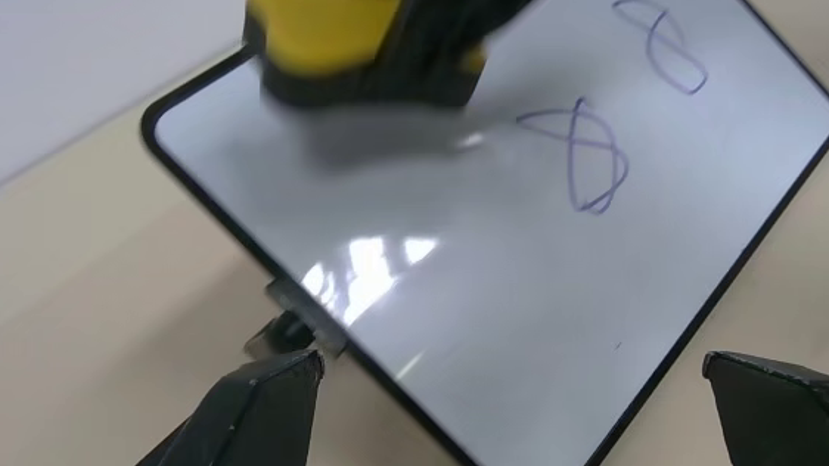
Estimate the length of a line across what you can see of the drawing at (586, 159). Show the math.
Actual span ≈ 4.4 cm
Edge pixels: (553, 109), (613, 199)
Span in the image = √((613 - 553)² + (199 - 109)²) = 108 px
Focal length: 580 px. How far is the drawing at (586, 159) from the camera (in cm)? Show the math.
Depth = focal length · actual span / span in the image = 580 · 4.4 / 108 = 23.6 cm
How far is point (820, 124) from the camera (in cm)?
29.3
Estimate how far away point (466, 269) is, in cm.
20.7
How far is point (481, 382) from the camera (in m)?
0.20
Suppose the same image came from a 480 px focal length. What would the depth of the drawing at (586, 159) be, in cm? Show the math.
Depth = focal length · actual span / span in the image = 480 · 4.4 / 108 = 19.6 cm
